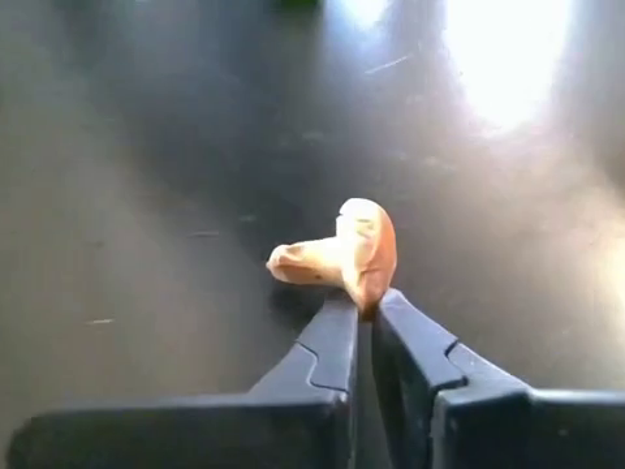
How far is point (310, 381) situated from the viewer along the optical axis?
61 millimetres

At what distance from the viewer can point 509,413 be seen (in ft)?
0.134

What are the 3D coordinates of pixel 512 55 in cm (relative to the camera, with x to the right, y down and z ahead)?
(10.1, -9.0, 20.7)

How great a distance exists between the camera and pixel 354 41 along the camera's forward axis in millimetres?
195

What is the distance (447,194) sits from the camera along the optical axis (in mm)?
156

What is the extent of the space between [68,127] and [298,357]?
0.129 metres

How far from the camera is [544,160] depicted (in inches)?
6.79

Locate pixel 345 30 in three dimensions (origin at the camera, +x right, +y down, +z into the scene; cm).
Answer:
(1.6, -9.6, 19.8)

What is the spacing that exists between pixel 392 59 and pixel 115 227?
13.9 centimetres

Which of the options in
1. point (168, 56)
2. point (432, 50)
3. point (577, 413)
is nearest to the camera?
point (577, 413)

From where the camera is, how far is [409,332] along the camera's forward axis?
7.7 cm

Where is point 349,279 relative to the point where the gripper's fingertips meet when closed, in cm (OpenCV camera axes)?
(-0.7, -0.8, -0.4)

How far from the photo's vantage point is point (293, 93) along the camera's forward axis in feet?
0.565

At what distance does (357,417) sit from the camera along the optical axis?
0.367ft

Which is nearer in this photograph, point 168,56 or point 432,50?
point 168,56

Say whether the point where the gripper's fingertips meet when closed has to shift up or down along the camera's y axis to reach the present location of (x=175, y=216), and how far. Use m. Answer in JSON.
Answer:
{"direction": "up", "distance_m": 0.025}

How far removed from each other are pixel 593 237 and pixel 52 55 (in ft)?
0.719

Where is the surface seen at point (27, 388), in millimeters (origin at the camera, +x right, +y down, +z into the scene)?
(-71, 39, 108)

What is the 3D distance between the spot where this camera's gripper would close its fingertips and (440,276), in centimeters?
4.1

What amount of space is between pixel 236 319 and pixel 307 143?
7.2 centimetres

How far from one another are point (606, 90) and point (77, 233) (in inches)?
9.48

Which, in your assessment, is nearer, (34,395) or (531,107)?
(34,395)

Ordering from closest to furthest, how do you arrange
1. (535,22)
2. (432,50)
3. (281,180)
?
(281,180)
(432,50)
(535,22)

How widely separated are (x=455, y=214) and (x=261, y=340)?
0.272ft

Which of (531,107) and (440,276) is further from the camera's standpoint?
(531,107)

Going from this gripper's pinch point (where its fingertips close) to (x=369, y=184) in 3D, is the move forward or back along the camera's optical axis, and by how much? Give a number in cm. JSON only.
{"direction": "forward", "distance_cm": 4.5}

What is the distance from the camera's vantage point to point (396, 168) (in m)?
0.159
